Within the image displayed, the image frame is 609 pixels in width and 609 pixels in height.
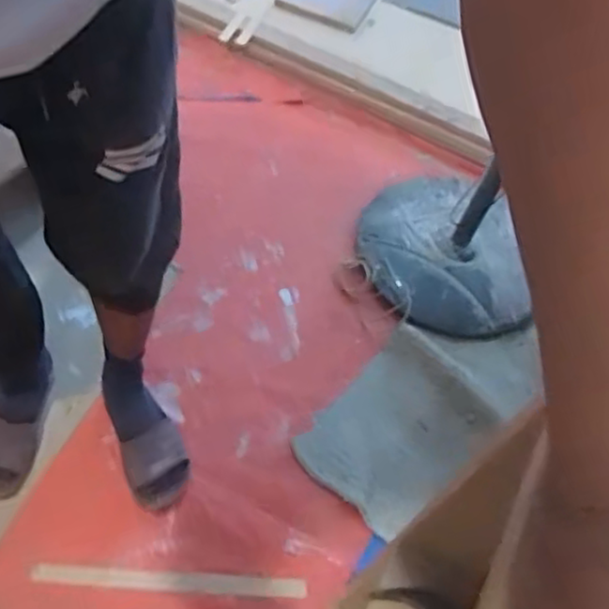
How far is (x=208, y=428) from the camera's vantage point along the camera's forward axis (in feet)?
3.784

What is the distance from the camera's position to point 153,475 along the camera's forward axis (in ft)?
3.501

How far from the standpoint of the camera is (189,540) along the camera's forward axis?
104.8 centimetres

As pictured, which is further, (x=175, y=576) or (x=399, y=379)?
(x=399, y=379)

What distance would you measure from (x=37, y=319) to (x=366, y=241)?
663mm

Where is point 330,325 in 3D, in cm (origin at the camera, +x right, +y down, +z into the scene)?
(4.6, 4.0, 130.3)

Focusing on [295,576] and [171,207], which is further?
[295,576]

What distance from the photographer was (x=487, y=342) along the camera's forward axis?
126.9 centimetres

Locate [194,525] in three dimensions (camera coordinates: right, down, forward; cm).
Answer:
(-17.3, 34.5, 106.5)

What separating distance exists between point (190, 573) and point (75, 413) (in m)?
0.334

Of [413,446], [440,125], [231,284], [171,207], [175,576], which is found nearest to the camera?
[171,207]

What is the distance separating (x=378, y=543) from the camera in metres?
1.061

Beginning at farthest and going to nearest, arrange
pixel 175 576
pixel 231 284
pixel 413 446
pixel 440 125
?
pixel 440 125 > pixel 231 284 > pixel 413 446 > pixel 175 576

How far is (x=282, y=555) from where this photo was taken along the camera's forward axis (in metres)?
1.042

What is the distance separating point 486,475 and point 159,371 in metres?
0.738

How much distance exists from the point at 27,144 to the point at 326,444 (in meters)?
0.690

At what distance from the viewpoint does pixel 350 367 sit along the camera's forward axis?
1.260 m

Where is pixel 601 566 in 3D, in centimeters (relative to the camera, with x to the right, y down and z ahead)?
(10.8, 9.6, 26.1)

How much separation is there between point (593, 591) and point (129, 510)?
921mm

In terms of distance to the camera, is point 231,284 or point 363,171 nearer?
point 231,284

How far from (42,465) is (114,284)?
39.2 centimetres

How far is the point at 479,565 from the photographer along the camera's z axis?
22.40 inches

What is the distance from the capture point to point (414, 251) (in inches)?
53.26
